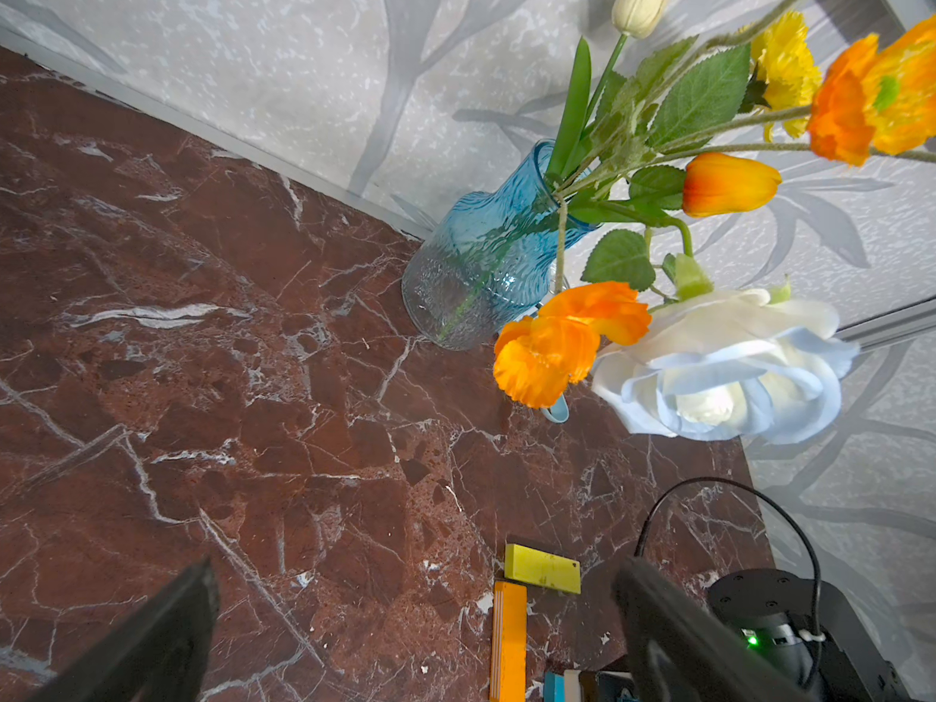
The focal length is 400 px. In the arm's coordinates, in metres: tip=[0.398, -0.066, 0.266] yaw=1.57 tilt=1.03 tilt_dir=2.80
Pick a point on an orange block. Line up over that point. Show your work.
Orange block: at (509, 638)
Where the gripper would land: (251, 577)
Offset right in the picture ≈ 0.224 m
Offset up in the picture ≈ -0.047 m
Picture right, in the arm's axes = (cos(yaw), sin(yaw)) = (cos(1.57), sin(1.57)) = (0.001, 1.000)
Picture up, in the arm's axes = (-sin(yaw), cos(yaw)) = (-1.000, 0.001)
Move = offset right × picture right + offset up × picture up = 0.224 × (0.001, 1.000) + (-0.047) × (-1.000, 0.001) = (0.047, 0.224) m
New position = tip + move = (0.398, -0.066) + (0.047, 0.224) = (0.445, 0.158) m
Length of the move = √(0.047² + 0.224²) = 0.229 m
Already lined up (within 0.02 m)? 0.229 ≥ 0.02, so no
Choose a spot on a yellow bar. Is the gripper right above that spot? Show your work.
Yellow bar: at (532, 566)
Where the gripper would land: (251, 577)
Offset right in the picture ≈ 0.260 m
Offset up in the picture ≈ 0.007 m
Picture right, in the arm's axes = (cos(yaw), sin(yaw)) = (cos(1.57), sin(1.57)) = (0.001, 1.000)
Picture up, in the arm's axes = (-sin(yaw), cos(yaw)) = (-1.000, 0.001)
Move = offset right × picture right + offset up × picture up = 0.260 × (0.001, 1.000) + 0.007 × (-1.000, 0.001) = (-0.007, 0.260) m
New position = tip + move = (0.398, -0.066) + (-0.007, 0.260) = (0.391, 0.194) m
Length of the move = √((-0.007)² + 0.260²) = 0.260 m
Lined up (within 0.02 m)? 0.260 ≥ 0.02, so no
